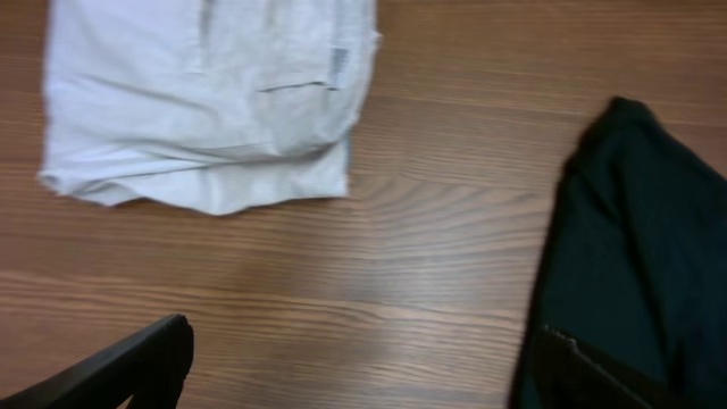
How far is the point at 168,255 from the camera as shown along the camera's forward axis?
0.34m

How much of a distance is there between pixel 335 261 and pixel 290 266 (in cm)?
4.3

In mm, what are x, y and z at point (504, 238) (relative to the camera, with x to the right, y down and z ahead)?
(138, 32, 364)

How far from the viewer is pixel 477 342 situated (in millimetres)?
341

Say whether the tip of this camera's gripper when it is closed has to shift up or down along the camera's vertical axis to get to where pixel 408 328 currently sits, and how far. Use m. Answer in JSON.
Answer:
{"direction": "down", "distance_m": 0.080}

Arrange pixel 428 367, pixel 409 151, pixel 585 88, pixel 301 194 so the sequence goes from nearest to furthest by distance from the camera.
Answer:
1. pixel 301 194
2. pixel 428 367
3. pixel 409 151
4. pixel 585 88

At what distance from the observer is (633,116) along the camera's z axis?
376 millimetres

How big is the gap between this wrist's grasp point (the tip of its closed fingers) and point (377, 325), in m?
0.26

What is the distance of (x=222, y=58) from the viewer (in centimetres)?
28.8

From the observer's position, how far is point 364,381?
330mm

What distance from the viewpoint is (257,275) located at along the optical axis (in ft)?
1.13

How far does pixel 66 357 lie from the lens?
0.32 meters

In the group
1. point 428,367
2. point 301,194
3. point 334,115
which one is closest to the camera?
point 334,115

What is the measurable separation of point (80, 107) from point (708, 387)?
58.4 centimetres

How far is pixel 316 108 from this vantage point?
25.1 cm

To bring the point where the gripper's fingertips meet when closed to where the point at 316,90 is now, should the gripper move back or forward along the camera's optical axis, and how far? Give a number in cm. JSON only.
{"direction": "forward", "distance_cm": 17.5}

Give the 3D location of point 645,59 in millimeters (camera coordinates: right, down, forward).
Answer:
(320, -166, 416)

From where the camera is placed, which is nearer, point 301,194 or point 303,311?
point 301,194

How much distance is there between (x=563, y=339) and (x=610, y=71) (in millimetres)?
441

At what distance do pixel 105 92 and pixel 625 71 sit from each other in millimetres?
517

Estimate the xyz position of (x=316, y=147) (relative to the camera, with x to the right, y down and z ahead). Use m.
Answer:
(-0.033, -0.040, 0.252)

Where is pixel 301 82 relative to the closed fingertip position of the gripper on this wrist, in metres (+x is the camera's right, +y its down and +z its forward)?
(-0.047, -0.127, 0.183)

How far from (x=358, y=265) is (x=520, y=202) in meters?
0.18

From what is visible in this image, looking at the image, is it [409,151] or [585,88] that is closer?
[409,151]

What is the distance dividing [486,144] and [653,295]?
209 millimetres

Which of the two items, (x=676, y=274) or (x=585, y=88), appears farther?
(x=585, y=88)

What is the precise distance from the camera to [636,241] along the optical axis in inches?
13.54
